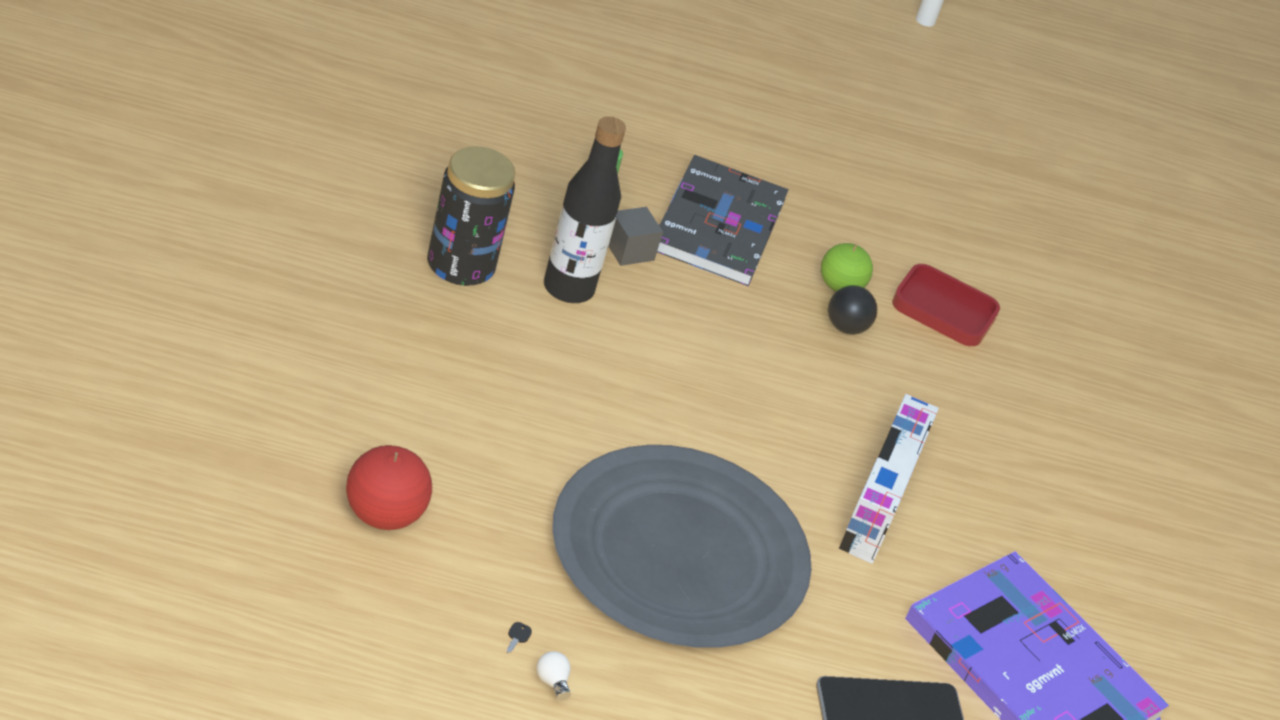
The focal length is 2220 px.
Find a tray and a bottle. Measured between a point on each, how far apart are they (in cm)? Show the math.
Tray: pixel (946, 304), depth: about 261.3 cm
Bottle: pixel (587, 219), depth: about 239.1 cm
Offset across the image: about 42.6 cm
Depth offset = 261.3 - 239.1 = 22.2 cm
Distance = sqrt(offset across the image^2 + depth offset^2) = sqrt(42.6^2 + 22.2^2) = 48.0 cm
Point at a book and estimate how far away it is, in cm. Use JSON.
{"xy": [1029, 649], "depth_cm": 222.1}
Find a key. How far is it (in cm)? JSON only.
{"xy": [518, 634], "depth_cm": 211.6}
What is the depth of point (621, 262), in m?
2.54
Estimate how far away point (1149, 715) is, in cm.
219.3
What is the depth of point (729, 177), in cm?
267.3
